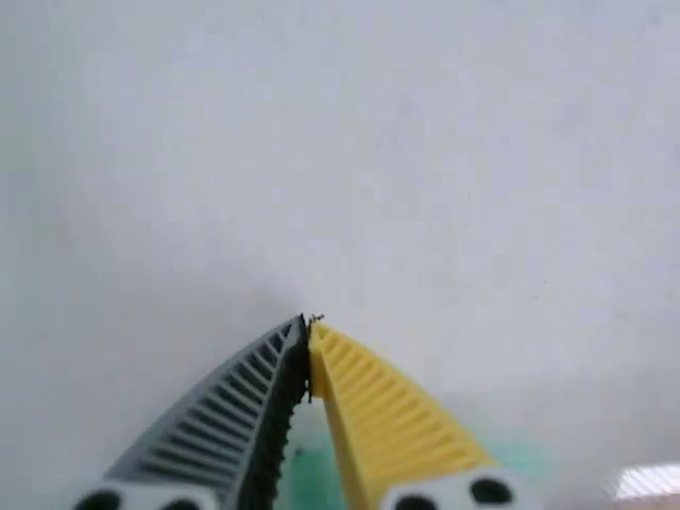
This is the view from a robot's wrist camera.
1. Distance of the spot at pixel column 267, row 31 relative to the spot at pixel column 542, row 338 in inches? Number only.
4.8
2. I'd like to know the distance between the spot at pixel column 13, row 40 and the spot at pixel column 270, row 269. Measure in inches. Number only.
3.9
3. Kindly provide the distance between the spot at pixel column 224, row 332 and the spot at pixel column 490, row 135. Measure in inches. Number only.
3.9
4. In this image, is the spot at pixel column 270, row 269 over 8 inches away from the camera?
No.
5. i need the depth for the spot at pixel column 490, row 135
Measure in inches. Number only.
5.6
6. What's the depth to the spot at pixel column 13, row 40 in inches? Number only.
5.5
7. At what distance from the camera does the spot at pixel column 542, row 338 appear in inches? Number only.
5.6
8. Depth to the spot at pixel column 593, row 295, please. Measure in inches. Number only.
5.6
